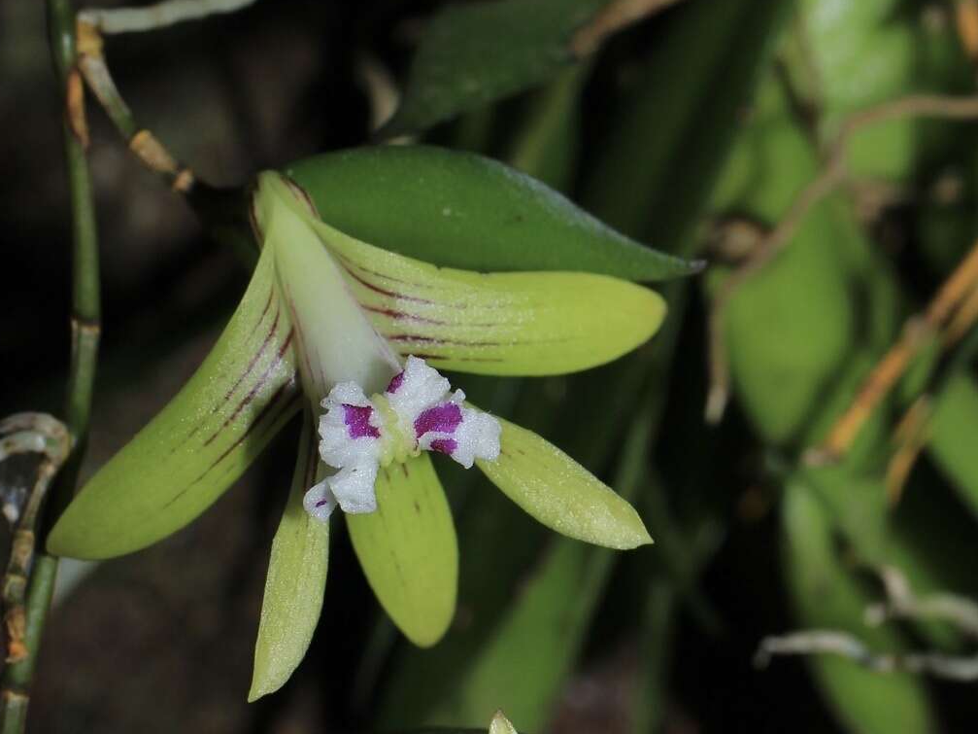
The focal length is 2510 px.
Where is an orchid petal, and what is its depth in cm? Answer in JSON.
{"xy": [495, 312], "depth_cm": 17.1}
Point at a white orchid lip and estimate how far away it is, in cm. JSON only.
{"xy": [394, 436], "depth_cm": 16.9}
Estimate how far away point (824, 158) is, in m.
0.243
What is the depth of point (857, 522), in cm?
23.6
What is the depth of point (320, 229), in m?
0.168
